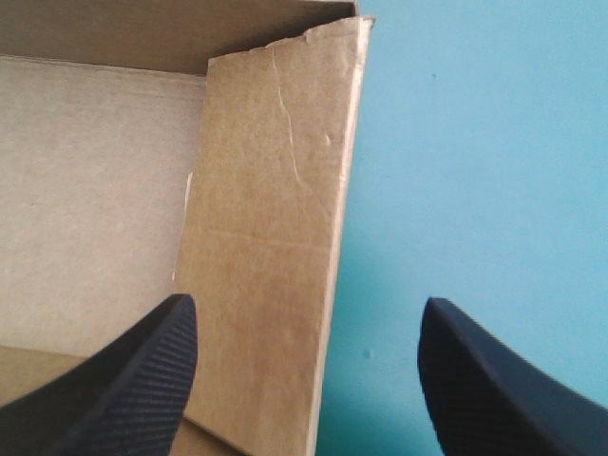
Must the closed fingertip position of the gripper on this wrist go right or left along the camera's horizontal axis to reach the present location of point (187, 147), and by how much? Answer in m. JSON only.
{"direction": "left", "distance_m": 0.068}

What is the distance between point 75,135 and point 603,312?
0.322 m

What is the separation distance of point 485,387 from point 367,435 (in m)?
0.212

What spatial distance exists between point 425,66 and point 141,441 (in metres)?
0.256

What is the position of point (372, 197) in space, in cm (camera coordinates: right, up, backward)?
(4.2, 0.5, -28.0)

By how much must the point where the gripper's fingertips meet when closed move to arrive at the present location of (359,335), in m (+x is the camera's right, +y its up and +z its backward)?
(0.032, -0.044, -0.153)

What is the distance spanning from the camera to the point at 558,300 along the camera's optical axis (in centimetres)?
27.5

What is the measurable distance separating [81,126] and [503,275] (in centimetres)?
25.9

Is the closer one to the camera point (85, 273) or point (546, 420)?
point (546, 420)

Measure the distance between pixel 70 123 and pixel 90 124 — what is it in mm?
12

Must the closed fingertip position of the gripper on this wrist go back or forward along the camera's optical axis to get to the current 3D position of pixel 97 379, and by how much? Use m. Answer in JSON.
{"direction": "back", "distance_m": 0.043}

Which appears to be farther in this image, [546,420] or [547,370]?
[547,370]

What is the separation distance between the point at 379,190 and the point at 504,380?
0.202 m

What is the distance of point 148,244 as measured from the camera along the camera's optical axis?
268mm

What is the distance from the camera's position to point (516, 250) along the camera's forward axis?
0.907ft

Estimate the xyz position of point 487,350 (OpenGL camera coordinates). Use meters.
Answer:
(0.036, -0.028, -0.093)

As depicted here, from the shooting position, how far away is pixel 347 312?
276 millimetres

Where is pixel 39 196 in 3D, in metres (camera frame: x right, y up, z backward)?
(-0.150, 0.006, -0.270)

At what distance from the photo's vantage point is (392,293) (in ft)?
0.906

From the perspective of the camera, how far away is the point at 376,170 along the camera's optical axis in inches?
11.04

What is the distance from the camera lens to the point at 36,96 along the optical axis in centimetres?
27.4

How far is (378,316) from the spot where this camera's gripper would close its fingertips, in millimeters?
162

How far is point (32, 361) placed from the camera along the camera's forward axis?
0.838ft

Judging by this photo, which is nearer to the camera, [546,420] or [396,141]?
[546,420]

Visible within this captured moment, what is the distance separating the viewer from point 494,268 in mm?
276
